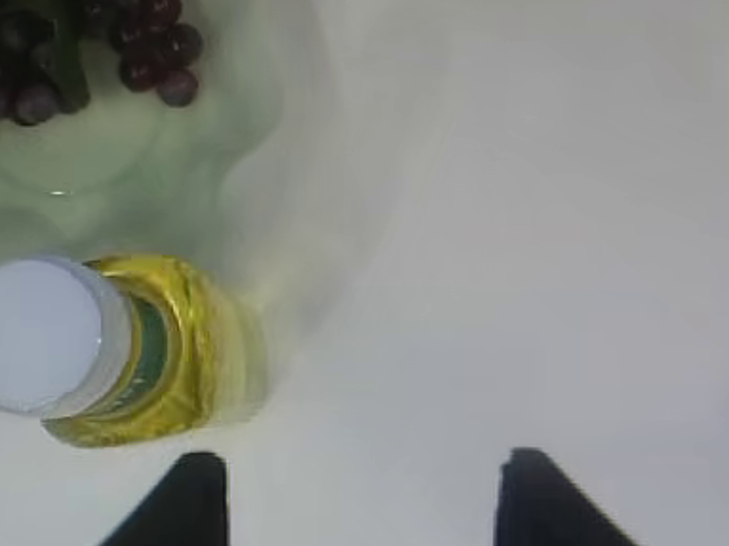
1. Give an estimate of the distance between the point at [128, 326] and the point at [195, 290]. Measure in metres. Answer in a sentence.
I get 0.058 meters.
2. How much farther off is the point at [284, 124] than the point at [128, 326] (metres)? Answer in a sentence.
The gap is 0.195 meters.
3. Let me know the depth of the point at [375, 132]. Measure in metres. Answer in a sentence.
It's about 0.438 meters away.
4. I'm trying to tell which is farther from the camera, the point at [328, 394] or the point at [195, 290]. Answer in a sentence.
The point at [328, 394] is the more distant one.
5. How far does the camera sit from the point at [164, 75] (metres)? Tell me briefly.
Depth: 0.419 meters.
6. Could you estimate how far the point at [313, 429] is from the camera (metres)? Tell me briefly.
Close to 0.420 meters.
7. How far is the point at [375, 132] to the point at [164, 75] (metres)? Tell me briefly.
About 0.100 meters, straight-line.
